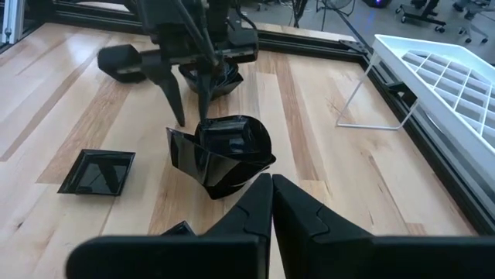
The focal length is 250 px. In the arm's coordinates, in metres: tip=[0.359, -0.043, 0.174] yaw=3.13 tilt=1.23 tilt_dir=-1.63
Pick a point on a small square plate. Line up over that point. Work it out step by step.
Small square plate: at (98, 173)
Going straight down, the gripper lands: below the image
Gap right in the image: about -0.164 m
Gap up in the image: about 0.124 m
Image right, in the arm's axes = (cos(yaw), sin(yaw)) = (cos(3.13), sin(3.13)) = (-1.000, 0.012)
Image up, in the arm's axes = (-sin(yaw), cos(yaw)) = (-0.012, -1.000)
Move = gap right * image right + gap up * image up = -0.164 * (-1.000, 0.012) + 0.124 * (-0.012, -1.000) = (0.163, -0.126) m
Target = tip + move = (0.359, -0.043) + (0.163, -0.126) = (0.522, -0.169) m
Distance to move = sqrt(0.163^2 + (-0.126)^2) = 0.206 m
Already lined up (within 0.02 m)? 0.206 >= 0.02, so no
